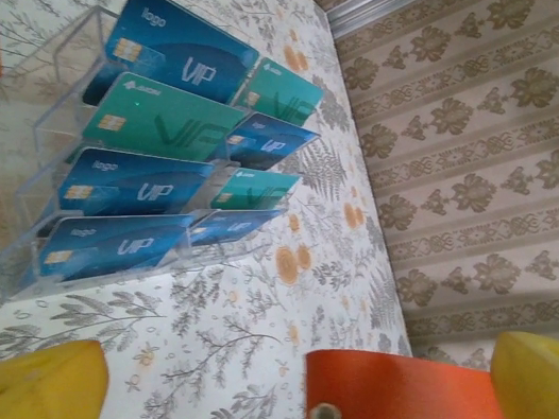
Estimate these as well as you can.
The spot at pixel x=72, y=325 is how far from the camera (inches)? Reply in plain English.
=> That's 8.7 inches.
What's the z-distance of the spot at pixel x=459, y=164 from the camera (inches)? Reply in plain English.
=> 27.8 inches.
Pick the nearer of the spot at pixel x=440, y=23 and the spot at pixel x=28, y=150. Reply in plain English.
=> Pretty sure it's the spot at pixel x=28, y=150.
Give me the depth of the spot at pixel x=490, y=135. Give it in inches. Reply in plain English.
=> Its depth is about 26.8 inches.
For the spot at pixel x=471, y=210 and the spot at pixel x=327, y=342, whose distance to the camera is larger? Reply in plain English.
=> The spot at pixel x=471, y=210, I'd say.
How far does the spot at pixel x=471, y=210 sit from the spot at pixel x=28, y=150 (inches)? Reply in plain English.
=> Roughly 26.0 inches in a straight line.
